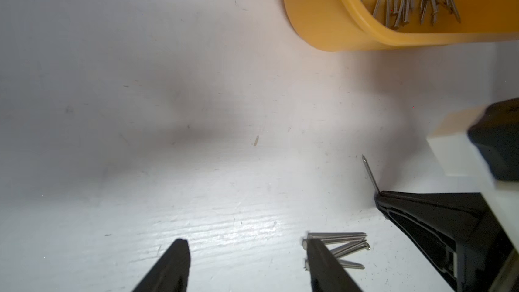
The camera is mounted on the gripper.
1. How far are you from the yellow storage box at pixel <318, 10>? Measure from the fingertips. Roughly is fine.
about 13 cm
